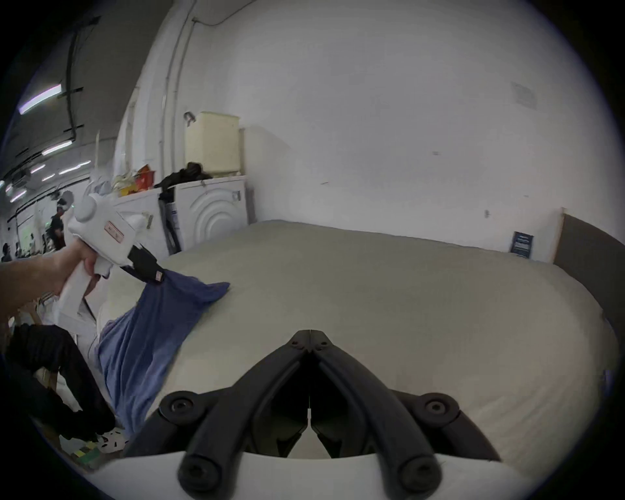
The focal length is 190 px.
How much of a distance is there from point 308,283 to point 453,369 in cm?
41.2

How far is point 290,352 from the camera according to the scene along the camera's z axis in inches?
3.21

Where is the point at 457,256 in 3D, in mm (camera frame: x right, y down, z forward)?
(601, 27, 618)

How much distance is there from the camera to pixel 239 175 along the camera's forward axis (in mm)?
1332

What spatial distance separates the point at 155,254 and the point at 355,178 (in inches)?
46.78

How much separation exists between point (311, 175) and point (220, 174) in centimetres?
66.1

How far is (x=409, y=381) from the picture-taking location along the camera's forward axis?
0.21m

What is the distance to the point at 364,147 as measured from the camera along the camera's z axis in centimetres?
90.9

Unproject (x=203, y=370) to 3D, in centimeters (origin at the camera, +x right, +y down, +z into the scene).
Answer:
(-19.1, 20.9, 24.1)

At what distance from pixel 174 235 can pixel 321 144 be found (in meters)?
1.03

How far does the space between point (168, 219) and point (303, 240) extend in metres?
0.80

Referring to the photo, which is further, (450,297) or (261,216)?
(261,216)

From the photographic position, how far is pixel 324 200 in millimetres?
1132

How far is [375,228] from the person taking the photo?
3.410 ft

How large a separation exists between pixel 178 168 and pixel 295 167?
1.27 metres

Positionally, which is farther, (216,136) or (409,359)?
(216,136)

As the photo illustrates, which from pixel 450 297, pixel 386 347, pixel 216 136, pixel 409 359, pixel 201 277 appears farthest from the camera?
pixel 216 136

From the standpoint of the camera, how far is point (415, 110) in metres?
0.70

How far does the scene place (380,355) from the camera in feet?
0.89

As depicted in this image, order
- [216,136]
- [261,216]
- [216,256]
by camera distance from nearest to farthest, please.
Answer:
[216,256], [216,136], [261,216]

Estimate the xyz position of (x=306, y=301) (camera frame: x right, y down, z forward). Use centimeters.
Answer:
(-1.4, 12.2, 43.4)

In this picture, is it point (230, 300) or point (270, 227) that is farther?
point (270, 227)

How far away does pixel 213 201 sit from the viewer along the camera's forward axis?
104.3 centimetres
